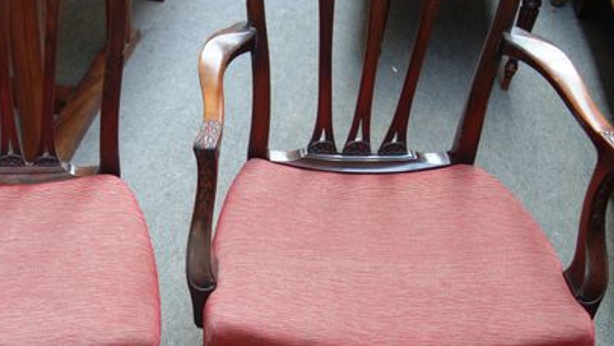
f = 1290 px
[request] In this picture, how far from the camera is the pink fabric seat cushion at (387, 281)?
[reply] 1.70 meters
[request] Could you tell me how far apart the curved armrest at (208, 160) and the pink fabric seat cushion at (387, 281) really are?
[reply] 0.29 meters
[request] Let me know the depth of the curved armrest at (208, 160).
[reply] 1.63 meters
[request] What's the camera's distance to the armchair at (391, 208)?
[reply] 1.83 meters
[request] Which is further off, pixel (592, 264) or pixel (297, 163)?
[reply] pixel (297, 163)
